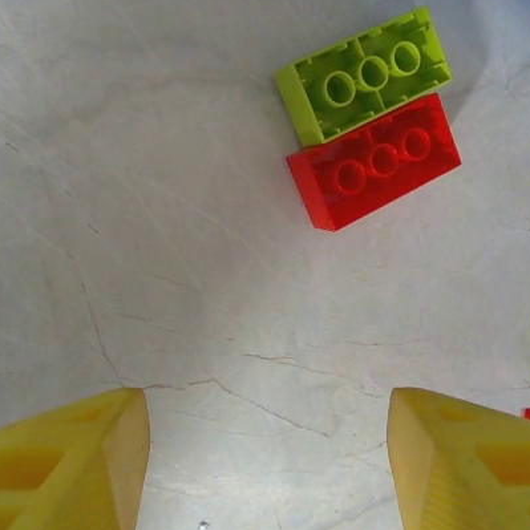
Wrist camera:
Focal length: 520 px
With x growing to the right, is centre_x minus the lime green brick at (372, 72)'s x less than zero? Answer in JSON.
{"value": "yes"}
Which side edge of the image is the red lego at (355, 174) not close to, left or right? Answer in JSON.
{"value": "left"}
